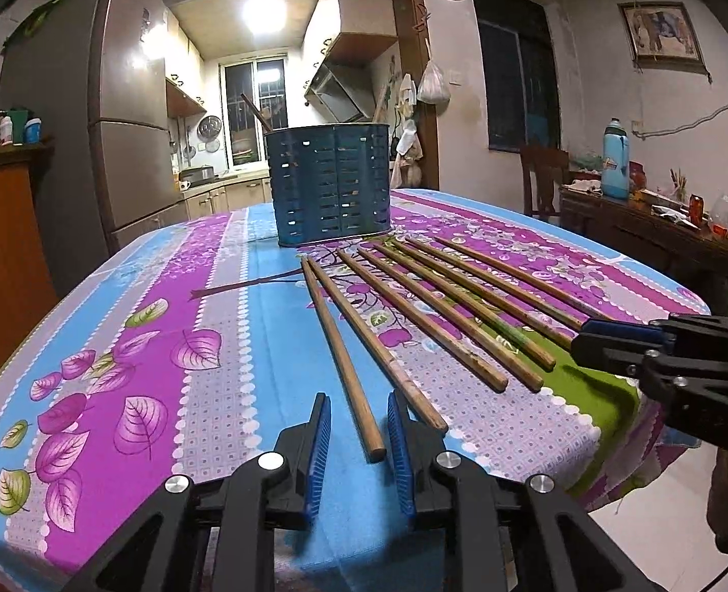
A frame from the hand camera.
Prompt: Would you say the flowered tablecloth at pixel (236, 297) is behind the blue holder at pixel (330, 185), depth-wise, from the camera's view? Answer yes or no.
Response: No.

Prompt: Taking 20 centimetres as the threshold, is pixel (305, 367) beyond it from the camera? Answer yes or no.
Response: No.

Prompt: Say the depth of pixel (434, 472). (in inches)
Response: 2.8

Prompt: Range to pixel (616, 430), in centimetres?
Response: 10.4

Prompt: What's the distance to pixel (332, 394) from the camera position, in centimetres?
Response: 14.0

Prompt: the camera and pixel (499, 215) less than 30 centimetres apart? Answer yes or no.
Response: No.

